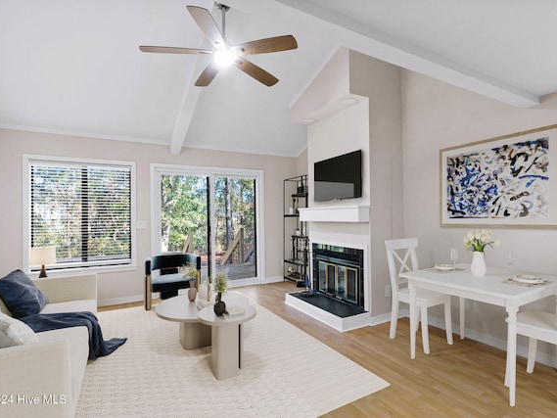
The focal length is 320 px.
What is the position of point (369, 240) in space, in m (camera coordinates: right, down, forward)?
(1.07, 0.37, 3.64)

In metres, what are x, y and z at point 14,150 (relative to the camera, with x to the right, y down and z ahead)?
(-3.34, -0.74, 4.13)

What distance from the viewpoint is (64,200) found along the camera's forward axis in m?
4.42

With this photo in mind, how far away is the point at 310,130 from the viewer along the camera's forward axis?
4.60 meters

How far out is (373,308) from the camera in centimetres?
363

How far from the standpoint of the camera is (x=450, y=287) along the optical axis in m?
2.36

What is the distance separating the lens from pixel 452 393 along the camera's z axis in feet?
7.18

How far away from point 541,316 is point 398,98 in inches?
108

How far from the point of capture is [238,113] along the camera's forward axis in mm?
4711

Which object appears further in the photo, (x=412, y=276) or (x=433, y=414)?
(x=412, y=276)

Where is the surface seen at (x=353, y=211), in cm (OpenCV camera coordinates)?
(88, 3, 364)

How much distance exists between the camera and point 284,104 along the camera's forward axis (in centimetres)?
465

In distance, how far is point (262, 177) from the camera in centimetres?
582

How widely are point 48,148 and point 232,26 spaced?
2.96 meters

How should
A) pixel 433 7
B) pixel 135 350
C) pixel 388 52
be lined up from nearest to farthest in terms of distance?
pixel 433 7 → pixel 388 52 → pixel 135 350

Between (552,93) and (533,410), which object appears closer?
(533,410)

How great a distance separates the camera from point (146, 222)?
485cm

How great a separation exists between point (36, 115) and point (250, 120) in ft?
8.87

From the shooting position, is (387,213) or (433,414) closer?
(433,414)

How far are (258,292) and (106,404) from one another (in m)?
3.12

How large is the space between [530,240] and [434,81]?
1952mm

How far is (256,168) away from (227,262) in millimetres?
1769

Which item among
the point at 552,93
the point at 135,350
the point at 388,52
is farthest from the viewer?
the point at 135,350
